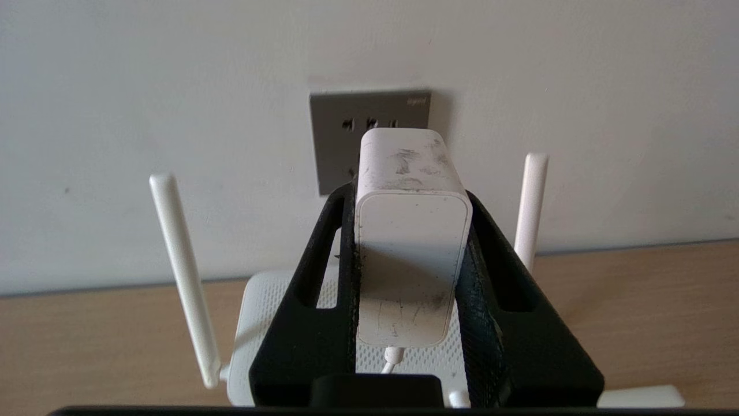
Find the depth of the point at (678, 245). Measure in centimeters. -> 41.2
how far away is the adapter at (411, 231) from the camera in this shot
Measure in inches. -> 3.7
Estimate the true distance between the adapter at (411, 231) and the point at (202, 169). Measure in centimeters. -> 24.6
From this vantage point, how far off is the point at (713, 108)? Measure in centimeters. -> 32.3
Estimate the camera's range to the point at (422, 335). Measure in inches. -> 4.6
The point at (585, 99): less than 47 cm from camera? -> yes
